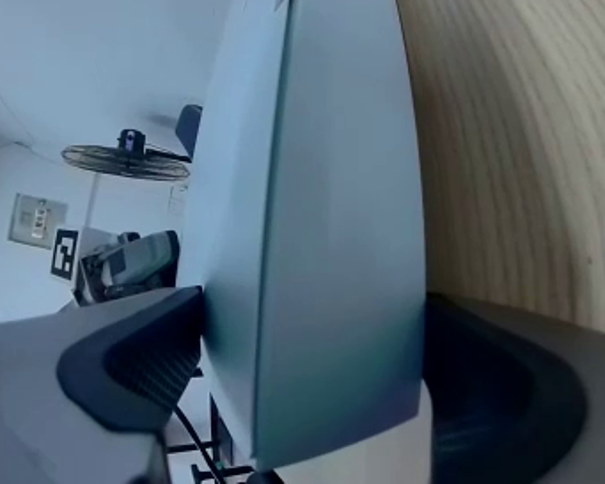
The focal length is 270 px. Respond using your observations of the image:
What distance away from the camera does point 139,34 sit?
802 mm

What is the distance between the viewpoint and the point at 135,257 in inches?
8.19

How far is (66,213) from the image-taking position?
8.215 feet

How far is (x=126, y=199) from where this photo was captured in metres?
2.940

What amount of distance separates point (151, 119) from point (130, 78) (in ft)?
1.609

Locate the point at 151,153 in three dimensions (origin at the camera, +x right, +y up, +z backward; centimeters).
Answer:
(-107.5, 57.4, -168.0)

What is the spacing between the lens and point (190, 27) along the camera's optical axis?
787 millimetres

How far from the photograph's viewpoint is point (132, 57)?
0.945 meters

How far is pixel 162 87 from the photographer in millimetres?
1211

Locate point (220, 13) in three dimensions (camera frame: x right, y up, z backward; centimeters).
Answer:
(-31.7, 81.3, -72.4)

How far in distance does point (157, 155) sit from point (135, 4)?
1162 millimetres

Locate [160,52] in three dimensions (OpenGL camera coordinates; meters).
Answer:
(-0.666, 0.815, -0.927)

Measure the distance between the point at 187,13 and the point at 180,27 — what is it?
0.292 ft

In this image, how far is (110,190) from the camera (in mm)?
2812

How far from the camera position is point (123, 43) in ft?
2.769
